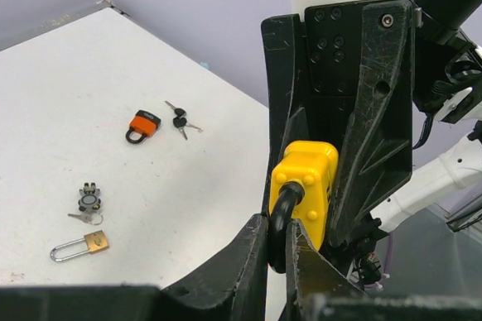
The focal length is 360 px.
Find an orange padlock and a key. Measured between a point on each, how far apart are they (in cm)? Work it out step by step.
Orange padlock: pixel (144, 124), depth ≈ 67.9 cm
Key: pixel (179, 121), depth ≈ 73.2 cm
Difference in the image plane ≈ 5.2 cm
Depth difference = 73.2 - 67.9 = 5.3 cm
Total distance = sqrt(difference in the image plane^2 + depth difference^2) = sqrt(5.2^2 + 5.3^2) = 7.4 cm
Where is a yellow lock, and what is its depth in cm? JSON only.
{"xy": [308, 165], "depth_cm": 16.0}
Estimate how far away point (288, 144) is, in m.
0.198
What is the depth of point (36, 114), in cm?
62.5
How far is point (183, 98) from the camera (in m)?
0.784
